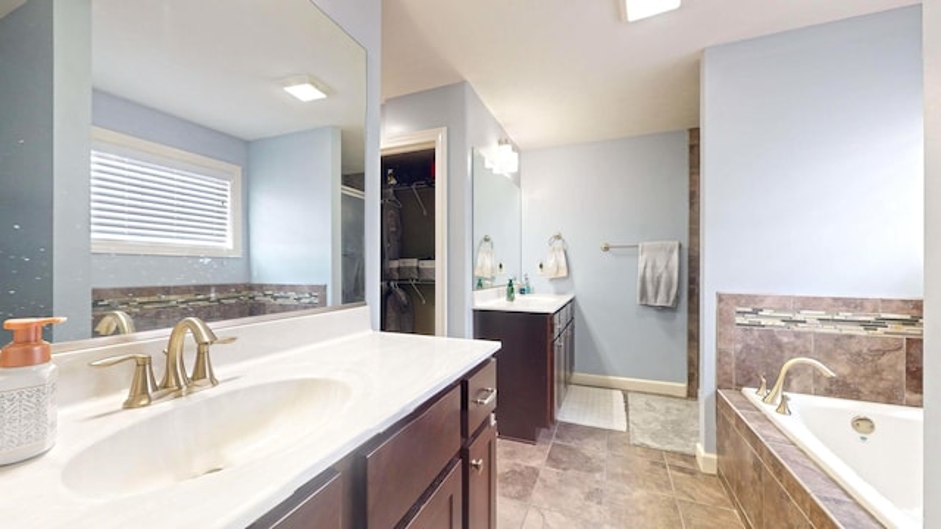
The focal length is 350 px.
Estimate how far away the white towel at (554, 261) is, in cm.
321.7
